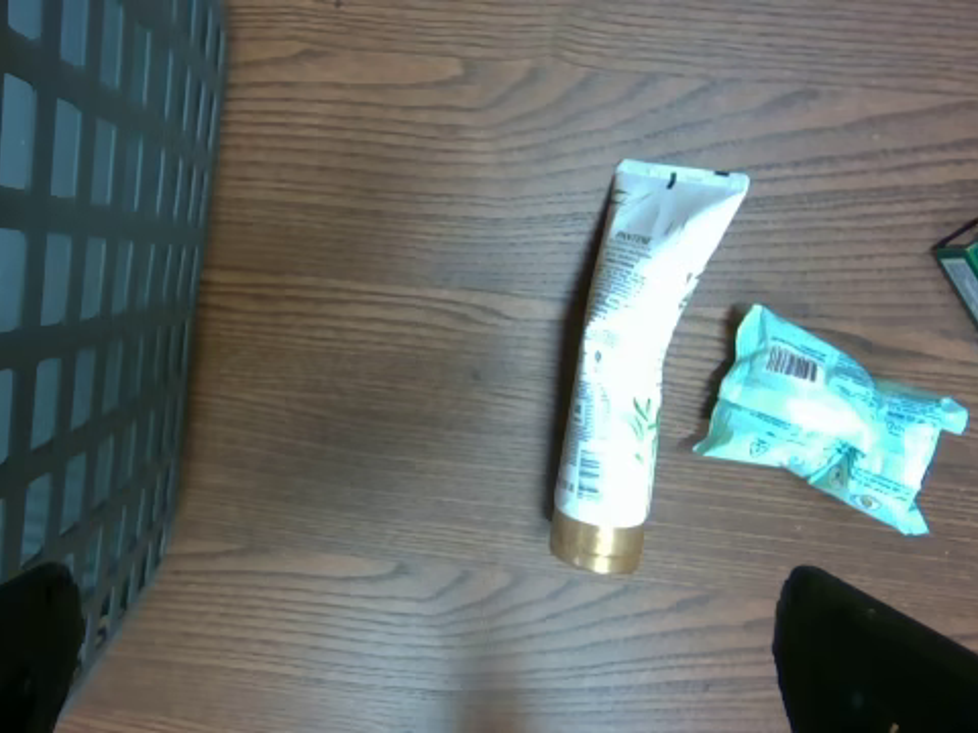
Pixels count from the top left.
**If the white tube is the target, which direction of camera turn would correct the aim, left or right?**
Right

**If you faced the camera, which of your ears, left or right, would be farther from the white tube?**
Right

**If a banner gradually covered the image from the top down, which of the teal packet at pixel 830,424 or the white tube would be hidden first?**
The white tube

